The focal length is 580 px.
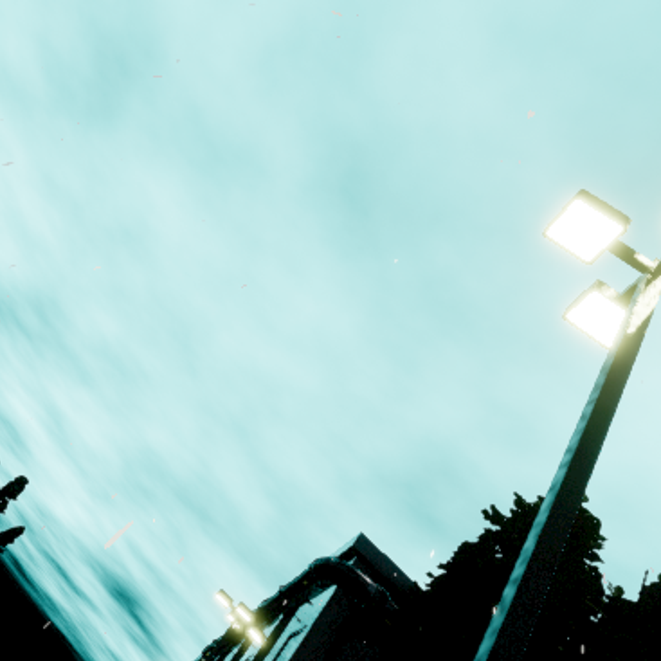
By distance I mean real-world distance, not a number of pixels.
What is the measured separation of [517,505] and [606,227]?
1241 cm

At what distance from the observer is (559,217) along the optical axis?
7.35 m

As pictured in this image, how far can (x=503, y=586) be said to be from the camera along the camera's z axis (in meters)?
15.7

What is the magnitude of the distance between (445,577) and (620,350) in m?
20.1

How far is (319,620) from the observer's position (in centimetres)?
2621

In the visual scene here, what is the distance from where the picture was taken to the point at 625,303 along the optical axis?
766 centimetres

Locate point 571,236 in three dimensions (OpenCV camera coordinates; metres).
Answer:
(2.88, -1.24, 7.44)

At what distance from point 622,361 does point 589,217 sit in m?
1.95

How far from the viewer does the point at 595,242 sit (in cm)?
733

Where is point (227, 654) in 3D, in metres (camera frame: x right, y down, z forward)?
(-9.00, 25.88, 51.43)

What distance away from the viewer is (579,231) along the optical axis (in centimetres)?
735

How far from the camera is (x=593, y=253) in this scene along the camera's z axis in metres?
7.43

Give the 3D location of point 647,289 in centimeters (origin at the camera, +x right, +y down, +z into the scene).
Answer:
(340, -56, 691)

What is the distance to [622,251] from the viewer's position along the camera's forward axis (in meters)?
7.27

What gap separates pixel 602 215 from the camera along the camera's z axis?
7.08 metres
